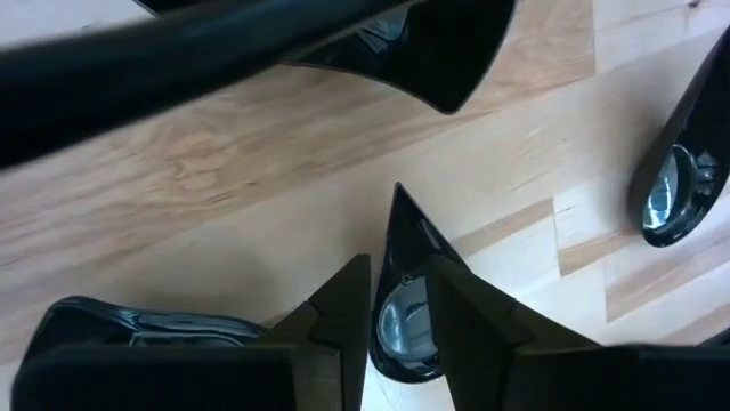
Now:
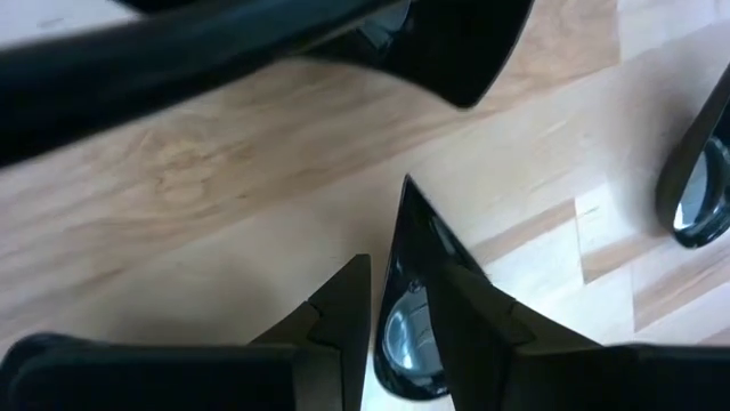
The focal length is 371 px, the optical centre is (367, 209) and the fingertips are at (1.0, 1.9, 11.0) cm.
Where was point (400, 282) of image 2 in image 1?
[394, 276]
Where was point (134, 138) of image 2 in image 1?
[156, 129]
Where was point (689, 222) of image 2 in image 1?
[657, 222]
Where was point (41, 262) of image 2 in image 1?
[70, 237]
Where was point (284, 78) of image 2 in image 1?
[289, 79]
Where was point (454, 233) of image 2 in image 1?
[439, 231]
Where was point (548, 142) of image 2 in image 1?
[528, 145]
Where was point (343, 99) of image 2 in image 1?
[344, 100]
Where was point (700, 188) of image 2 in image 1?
[671, 192]
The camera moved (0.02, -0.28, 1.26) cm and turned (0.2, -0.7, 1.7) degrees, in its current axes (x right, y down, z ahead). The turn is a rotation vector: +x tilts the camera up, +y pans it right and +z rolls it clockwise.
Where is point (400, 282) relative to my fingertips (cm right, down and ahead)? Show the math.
In image 1: (394, 276)
Lens distortion: small
With the camera's turn undone = (394, 276) rotated by (-0.2, 0.7, -1.7) degrees = (401, 277)
Parallax in y = 277 - 282 = -5 px, too small to triangulate
Estimated depth ≈ 13.4 cm
Right of the camera = (x - centre x) × depth / focal length = (400 - 367) × 13.4 / 371 = 1.2 cm
Down from the camera = (y - centre y) × depth / focal length = (282 - 209) × 13.4 / 371 = 2.6 cm
From the fingertips = (right, down, depth) - fingertips = (1.2, 2.6, 13.4) - (1.0, 1.9, 11.0) = (0.2, 0.7, 2.4) cm
Is that point where the fingertips would close? no
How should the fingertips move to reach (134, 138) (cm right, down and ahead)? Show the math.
In image 1: (156, 129)
Lens distortion: small
With the camera's turn undone = (156, 129) rotated by (-0.2, 0.7, -1.7) degrees = (160, 137)
Parallax in x = 160 - 134 = 26 px
Pixels from centre = 160 - 367 = -207 px
Depth = (focal length × move right - pixels from centre × move ahead) / parallax = (371 × 0.02 - (-207) × 1.26) / 26 = (7.42 - (-260.82)) / 26 = 268.24 / 26 = 10.3 cm
Right of the camera = (x - centre x) × depth / focal length = (134 - 367) × 10.3 / 371 = -6.5 cm
Down from the camera = (y - centre y) × depth / focal length = (138 - 209) × 10.3 / 371 = -2.0 cm
From the fingertips = (right, down, depth) - fingertips = (-6.5, -2.0, 10.3) - (1.0, 1.9, 11.0) = (-7.5, -3.9, -0.7) cm
Is that point where the fingertips would close? no
